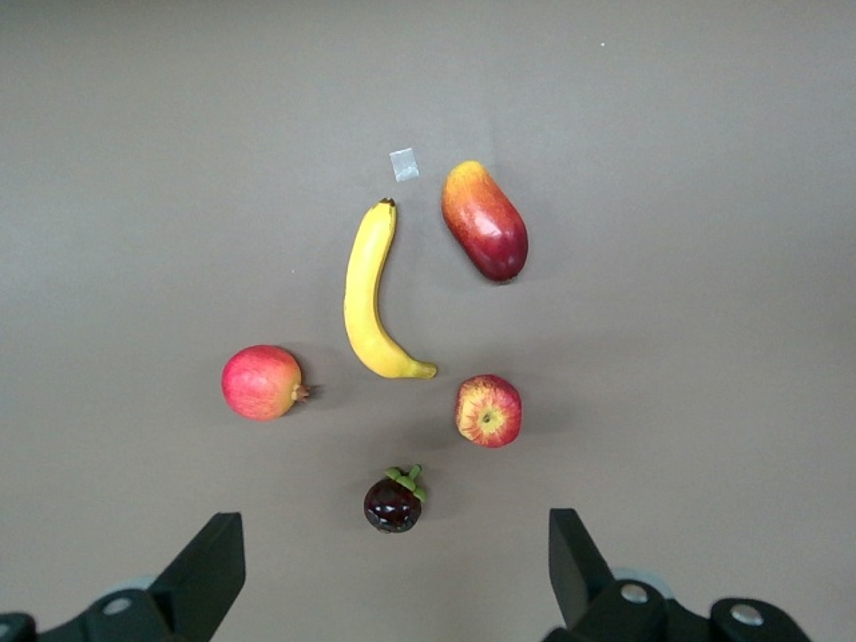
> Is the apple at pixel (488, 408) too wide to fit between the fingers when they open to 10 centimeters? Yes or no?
No.
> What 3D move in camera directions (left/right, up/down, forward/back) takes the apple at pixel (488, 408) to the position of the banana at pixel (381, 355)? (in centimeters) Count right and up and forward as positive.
-10.6, +5.0, +2.8
